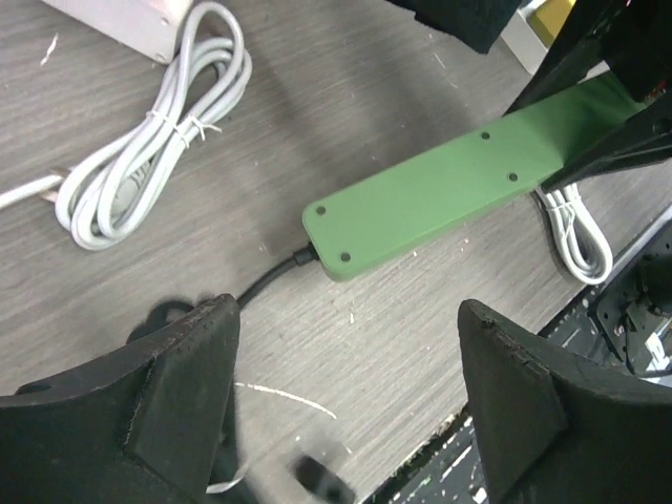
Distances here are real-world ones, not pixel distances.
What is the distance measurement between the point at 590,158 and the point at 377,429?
23.6cm

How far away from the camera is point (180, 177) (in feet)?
1.034

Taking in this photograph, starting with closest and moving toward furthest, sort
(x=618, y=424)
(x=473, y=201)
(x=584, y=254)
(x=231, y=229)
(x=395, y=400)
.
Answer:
(x=618, y=424) → (x=473, y=201) → (x=231, y=229) → (x=395, y=400) → (x=584, y=254)

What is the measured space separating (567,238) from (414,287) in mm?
173

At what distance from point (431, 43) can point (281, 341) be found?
30.4 centimetres

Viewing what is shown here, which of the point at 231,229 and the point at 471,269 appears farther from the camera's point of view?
the point at 471,269

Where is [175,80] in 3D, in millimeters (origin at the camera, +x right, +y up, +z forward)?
(-103, 111, 296)

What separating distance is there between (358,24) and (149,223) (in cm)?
24.5

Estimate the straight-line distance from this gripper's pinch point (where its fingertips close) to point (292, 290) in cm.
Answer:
18.6

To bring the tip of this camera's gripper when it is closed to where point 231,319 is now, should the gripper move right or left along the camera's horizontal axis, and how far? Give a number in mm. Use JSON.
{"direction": "left", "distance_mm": 36}

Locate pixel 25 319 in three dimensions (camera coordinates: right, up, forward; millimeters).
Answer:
(-180, -39, 268)

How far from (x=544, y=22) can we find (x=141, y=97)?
0.366 metres

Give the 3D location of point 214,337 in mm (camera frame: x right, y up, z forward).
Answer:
(-32, -23, 123)

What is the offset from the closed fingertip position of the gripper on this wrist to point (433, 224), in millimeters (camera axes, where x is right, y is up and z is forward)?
(53, 35, 113)

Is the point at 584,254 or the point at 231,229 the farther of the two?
the point at 584,254

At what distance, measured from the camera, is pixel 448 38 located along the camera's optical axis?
43.0 centimetres

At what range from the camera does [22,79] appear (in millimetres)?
288

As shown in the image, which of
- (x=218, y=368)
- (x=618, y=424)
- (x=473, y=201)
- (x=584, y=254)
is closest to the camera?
(x=618, y=424)

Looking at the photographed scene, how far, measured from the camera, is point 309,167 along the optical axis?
1.156ft

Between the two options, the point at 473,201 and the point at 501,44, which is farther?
the point at 501,44

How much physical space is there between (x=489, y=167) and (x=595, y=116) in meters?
0.081

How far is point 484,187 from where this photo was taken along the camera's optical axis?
269 mm

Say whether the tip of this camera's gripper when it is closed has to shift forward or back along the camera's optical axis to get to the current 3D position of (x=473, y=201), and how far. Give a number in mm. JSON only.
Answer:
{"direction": "forward", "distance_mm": 117}

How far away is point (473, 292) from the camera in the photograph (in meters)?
0.392

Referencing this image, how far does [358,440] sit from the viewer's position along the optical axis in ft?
1.088

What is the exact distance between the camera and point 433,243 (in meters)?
0.385

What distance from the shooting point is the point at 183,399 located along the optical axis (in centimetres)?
10.1
